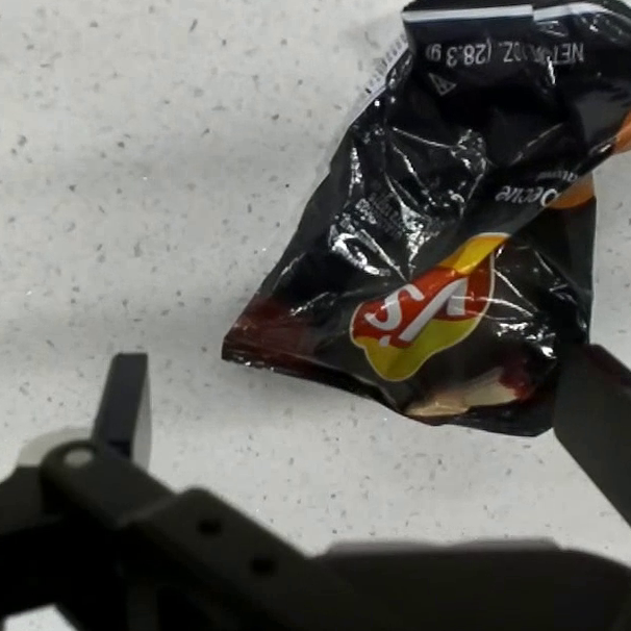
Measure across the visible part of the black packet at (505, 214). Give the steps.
True span ≈ 13.8 cm
Edge pixels: (399, 410), (621, 2)
Span in pixels = √((621 − 399)² + (410 − 2)²) = 464 px
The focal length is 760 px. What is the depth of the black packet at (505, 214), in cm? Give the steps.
Distance = focal length × true span / span in pixels = 760 × 13.8 / 464 = 22.6 cm
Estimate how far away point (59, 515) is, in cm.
11.0
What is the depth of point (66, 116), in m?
0.240
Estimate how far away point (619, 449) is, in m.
0.136
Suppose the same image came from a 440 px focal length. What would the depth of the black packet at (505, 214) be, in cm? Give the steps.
Distance = focal length × true span / span in pixels = 440 × 13.8 / 464 = 13.1 cm
